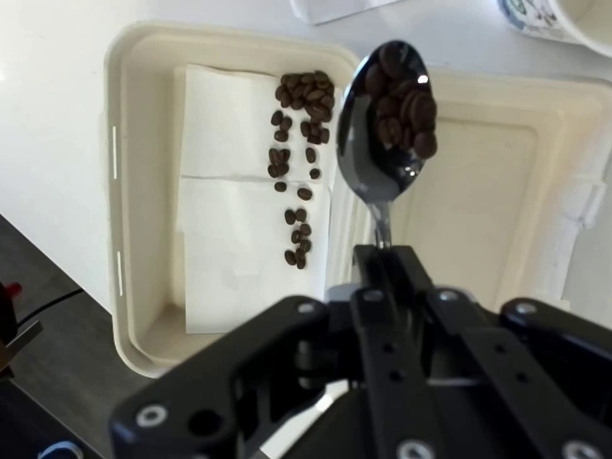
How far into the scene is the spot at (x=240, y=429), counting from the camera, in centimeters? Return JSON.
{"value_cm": 9.3}
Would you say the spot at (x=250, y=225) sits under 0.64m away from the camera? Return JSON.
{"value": true}
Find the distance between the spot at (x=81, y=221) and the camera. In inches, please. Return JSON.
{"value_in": 14.5}
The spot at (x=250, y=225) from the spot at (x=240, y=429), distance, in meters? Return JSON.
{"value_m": 0.261}
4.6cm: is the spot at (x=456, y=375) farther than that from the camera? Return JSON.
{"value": true}
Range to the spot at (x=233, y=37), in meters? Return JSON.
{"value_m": 0.273}
